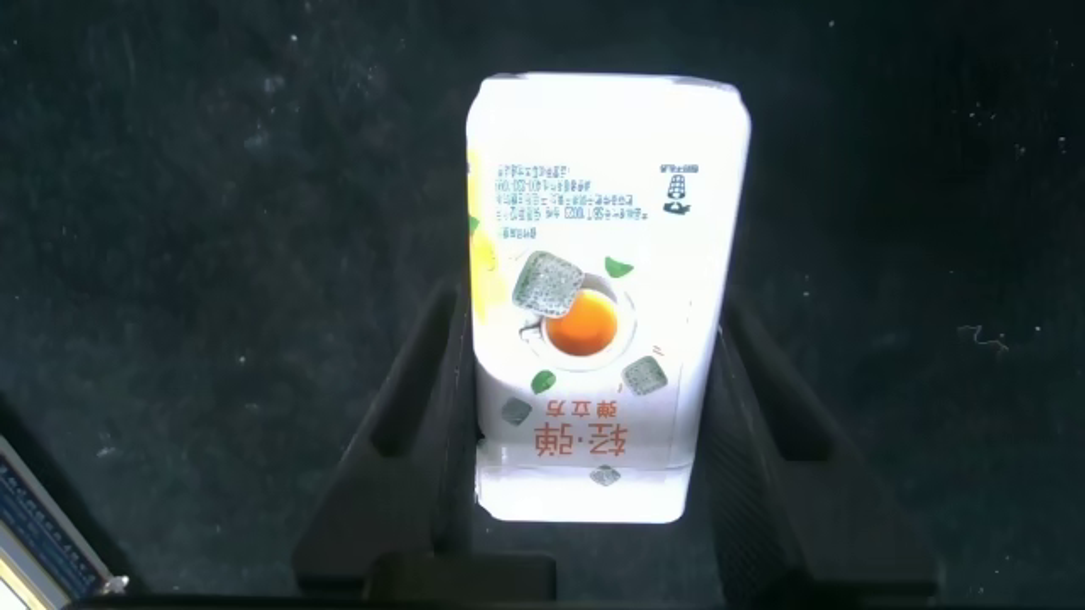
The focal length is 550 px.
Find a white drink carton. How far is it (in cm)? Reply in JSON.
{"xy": [607, 151], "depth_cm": 8.9}
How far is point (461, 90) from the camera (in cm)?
10.3
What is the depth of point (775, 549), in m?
0.08
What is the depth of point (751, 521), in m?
0.09
